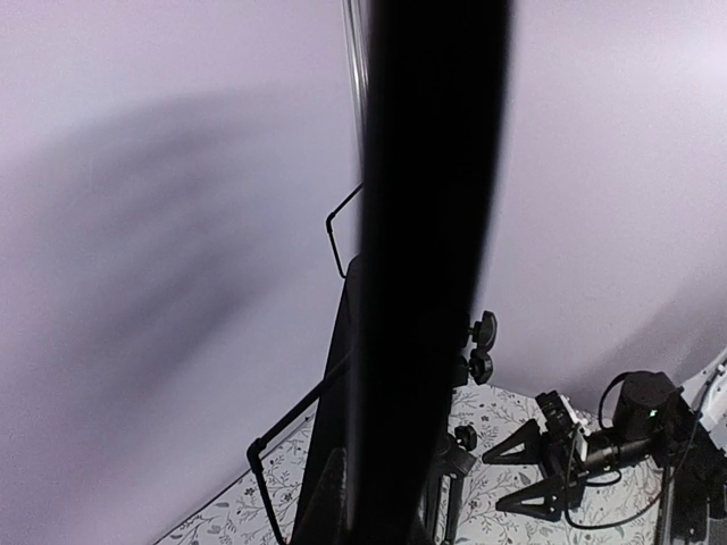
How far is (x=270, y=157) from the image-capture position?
0.61m

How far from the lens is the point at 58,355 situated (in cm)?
37.3

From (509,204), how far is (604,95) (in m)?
0.27

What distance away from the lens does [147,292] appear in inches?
18.50

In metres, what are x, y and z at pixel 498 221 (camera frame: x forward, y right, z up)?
(0.718, 0.268, 0.089)

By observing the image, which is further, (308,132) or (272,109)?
(308,132)

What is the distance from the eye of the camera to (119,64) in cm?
37.4

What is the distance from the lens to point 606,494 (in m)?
0.50

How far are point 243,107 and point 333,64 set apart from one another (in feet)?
0.80

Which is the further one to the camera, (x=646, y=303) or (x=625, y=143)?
(x=646, y=303)

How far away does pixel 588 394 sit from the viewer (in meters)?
0.72

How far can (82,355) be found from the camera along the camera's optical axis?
1.311ft

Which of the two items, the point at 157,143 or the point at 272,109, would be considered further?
the point at 272,109

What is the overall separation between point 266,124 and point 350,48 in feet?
0.93

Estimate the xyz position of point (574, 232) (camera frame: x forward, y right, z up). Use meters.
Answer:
(0.633, 0.391, 0.065)

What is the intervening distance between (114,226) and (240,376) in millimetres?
335

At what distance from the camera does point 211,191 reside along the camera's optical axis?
1.743 feet
